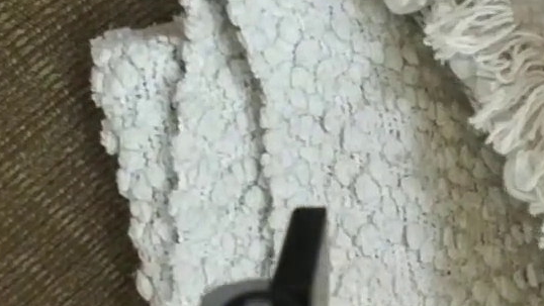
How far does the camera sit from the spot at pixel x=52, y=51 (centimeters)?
30.9 cm.
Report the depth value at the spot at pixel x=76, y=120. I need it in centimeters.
31.5 cm.
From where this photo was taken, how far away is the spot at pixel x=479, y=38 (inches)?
11.2 in.
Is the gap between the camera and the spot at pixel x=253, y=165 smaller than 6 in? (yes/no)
No.
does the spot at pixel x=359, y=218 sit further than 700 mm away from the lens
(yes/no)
No.
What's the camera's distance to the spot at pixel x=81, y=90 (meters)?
0.316 m.
